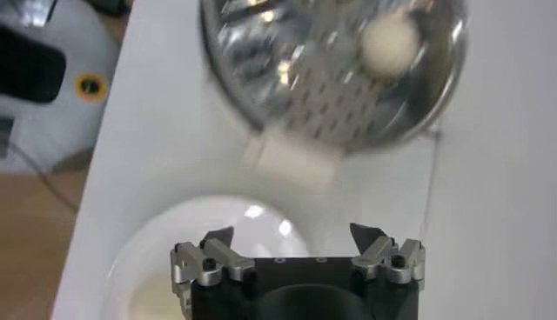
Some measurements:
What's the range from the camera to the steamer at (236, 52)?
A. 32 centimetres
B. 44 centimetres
A
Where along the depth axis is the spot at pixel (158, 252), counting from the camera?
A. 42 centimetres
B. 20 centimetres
A
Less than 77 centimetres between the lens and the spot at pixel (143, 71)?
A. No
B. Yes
B
